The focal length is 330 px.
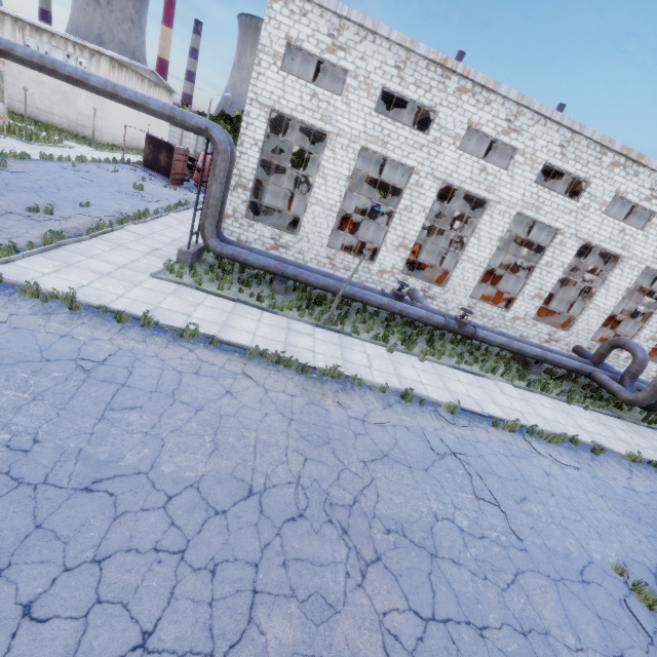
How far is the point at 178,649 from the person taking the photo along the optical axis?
3.64 metres

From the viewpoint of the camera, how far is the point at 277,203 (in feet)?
111

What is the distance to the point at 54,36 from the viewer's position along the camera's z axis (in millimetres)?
29734

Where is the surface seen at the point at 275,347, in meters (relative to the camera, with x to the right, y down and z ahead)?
(-1.64, 0.59, 10.16)

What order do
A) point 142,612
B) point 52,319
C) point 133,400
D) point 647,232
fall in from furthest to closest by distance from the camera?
point 647,232
point 52,319
point 133,400
point 142,612

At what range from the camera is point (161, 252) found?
13.9m

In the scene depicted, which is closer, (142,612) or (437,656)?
(142,612)

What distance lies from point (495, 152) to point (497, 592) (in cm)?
2926

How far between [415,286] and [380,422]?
1218 cm

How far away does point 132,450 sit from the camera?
553 centimetres

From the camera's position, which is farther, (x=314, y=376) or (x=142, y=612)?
(x=314, y=376)

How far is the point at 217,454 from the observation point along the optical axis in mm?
6031

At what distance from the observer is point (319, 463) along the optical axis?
6.69 meters

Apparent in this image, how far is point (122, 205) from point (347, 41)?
13.8 meters

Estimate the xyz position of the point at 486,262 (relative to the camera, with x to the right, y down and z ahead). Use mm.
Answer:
(8942, -3757, 18641)

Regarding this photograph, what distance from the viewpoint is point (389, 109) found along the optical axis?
1003 inches

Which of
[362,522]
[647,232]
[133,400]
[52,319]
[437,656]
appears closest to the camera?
[437,656]

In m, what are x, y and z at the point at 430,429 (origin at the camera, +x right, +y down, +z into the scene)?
(2.84, 2.82, 9.15)

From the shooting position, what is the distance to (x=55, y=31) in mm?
29281

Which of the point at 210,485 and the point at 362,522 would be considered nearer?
the point at 210,485

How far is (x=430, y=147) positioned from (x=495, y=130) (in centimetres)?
315

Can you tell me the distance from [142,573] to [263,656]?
5.81 feet

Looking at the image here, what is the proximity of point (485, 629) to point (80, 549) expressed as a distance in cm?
580
